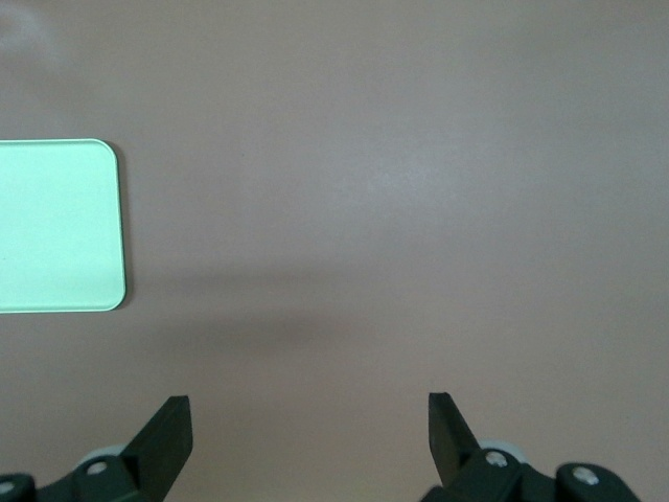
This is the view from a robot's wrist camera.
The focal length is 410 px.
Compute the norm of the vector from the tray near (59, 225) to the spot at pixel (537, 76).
~0.770 meters
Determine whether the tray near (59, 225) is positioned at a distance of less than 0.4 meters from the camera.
No
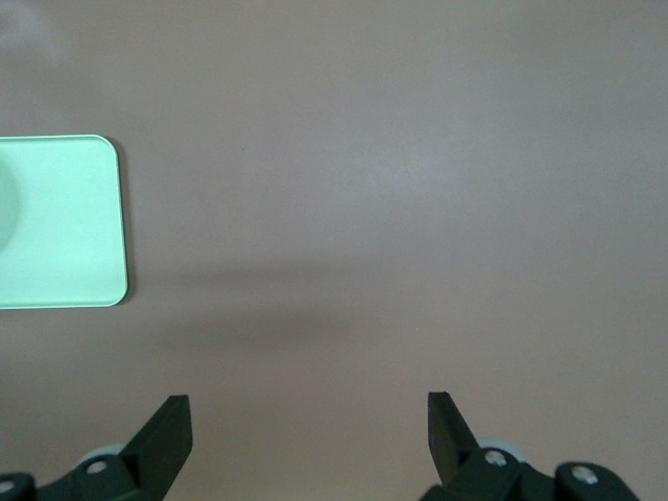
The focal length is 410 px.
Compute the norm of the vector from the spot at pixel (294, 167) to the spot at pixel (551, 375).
~0.527 meters
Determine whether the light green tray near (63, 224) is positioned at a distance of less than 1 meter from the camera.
Yes
